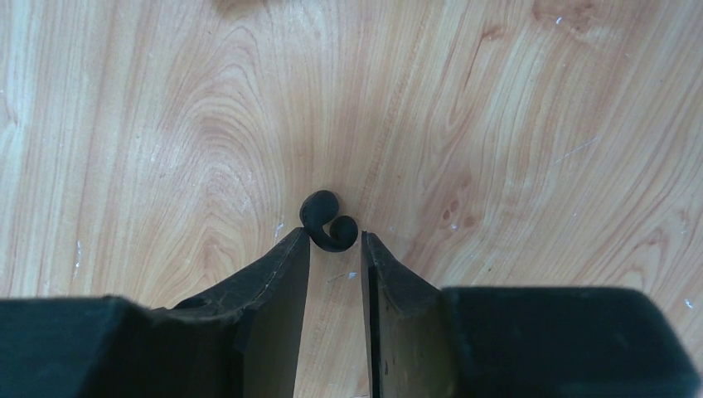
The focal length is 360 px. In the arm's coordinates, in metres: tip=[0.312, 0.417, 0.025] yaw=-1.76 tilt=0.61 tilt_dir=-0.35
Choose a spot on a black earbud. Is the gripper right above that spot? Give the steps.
Black earbud: at (325, 214)
Where the gripper would land: (333, 236)
Gap right in the picture ≈ -0.003 m
Gap up in the picture ≈ 0.011 m
Picture right, in the arm's axes = (cos(yaw), sin(yaw)) = (cos(-1.76), sin(-1.76)) = (-0.188, -0.982)
Picture up, in the arm's axes = (-sin(yaw), cos(yaw)) = (0.982, -0.188)
Move = gap right × picture right + gap up × picture up = -0.003 × (-0.188, -0.982) + 0.011 × (0.982, -0.188) = (0.011, 0.001) m
Target = tip + move = (0.312, 0.417) + (0.011, 0.001) = (0.323, 0.418) m
Distance to move = √(0.011² + 0.001²) = 0.011 m
Lined up (within 0.02 m)? 0.011 < 0.02, so yes
